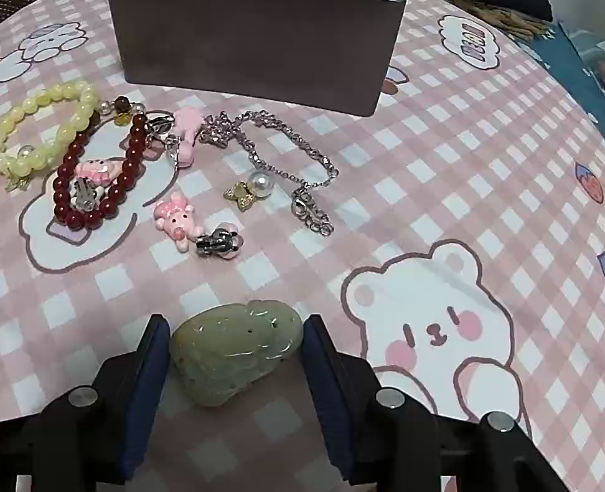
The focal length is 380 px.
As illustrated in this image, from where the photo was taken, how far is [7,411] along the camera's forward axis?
0.095 m

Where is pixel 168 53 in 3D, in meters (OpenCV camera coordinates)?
(-0.065, -0.099, 0.171)

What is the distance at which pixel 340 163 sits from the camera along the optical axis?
0.568 feet

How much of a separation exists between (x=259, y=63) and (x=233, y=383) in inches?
5.69

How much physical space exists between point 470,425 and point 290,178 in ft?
0.394

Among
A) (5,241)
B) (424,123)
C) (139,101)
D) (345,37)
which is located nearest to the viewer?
(5,241)

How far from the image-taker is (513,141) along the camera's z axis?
206 millimetres

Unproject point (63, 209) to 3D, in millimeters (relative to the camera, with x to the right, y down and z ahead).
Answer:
(-96, -14, 134)

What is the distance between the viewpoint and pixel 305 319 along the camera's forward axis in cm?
12.3

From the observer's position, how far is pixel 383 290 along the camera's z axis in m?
0.144

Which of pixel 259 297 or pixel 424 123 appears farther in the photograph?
pixel 424 123

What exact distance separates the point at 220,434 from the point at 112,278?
68 millimetres

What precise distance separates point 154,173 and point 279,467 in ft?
0.416

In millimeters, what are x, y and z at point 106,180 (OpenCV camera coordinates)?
(-82, -28, 146)

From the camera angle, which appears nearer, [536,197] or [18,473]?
[18,473]

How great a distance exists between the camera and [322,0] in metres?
0.139

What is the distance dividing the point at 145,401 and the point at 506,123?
246mm

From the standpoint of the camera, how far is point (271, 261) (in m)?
0.143

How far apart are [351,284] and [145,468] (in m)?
0.096

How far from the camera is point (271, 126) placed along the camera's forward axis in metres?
0.179

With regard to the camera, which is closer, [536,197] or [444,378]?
[444,378]

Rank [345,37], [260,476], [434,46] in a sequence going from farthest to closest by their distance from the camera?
[434,46] > [345,37] > [260,476]

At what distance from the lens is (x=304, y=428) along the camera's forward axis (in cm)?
11.4
